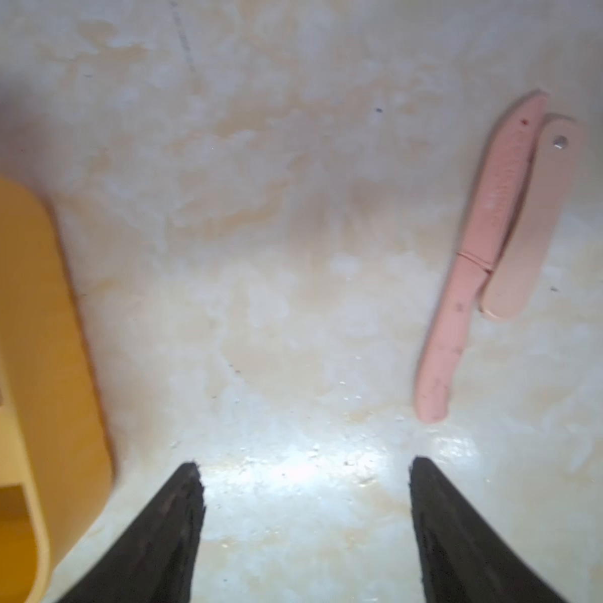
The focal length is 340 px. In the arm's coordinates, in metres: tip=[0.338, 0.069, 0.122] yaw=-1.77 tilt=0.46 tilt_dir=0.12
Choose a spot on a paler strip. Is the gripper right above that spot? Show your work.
Paler strip: at (531, 218)
Going straight down, the gripper lands at: (329, 381)
Error right in the image ≈ 0.109 m
Error up in the image ≈ 0.088 m
Image right, in the arm's axes = (cos(yaw), sin(yaw)) = (cos(-1.77), sin(-1.77)) = (-0.198, -0.980)
Image up, in the arm's axes = (-sin(yaw), cos(yaw)) = (0.980, -0.198)
Move = error right × image right + error up × image up = 0.109 × (-0.198, -0.980) + 0.088 × (0.980, -0.198) = (0.065, -0.124) m
Goal = tip + move = (0.338, 0.069) + (0.065, -0.124) = (0.403, -0.055) m
Length of the move = √(0.065² + (-0.124)²) = 0.140 m
Lined up (within 0.02 m)? 0.140 ≥ 0.02, so no
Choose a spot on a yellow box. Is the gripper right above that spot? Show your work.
Yellow box: at (61, 334)
Going straight down, the gripper lands at: (329, 381)
Error right in the image ≈ -0.163 m
Error up in the image ≈ 0.025 m
Image right, in the arm's axes = (cos(yaw), sin(yaw)) = (cos(-1.77), sin(-1.77)) = (-0.198, -0.980)
Image up, in the arm's axes = (-sin(yaw), cos(yaw)) = (0.980, -0.198)
Move = error right × image right + error up × image up = -0.163 × (-0.198, -0.980) + 0.025 × (0.980, -0.198) = (0.057, 0.155) m
Goal = tip + move = (0.338, 0.069) + (0.057, 0.155) = (0.395, 0.224) m
Length of the move = √(0.057² + 0.155²) = 0.165 m
Lined up (within 0.02 m)? 0.165 ≥ 0.02, so no
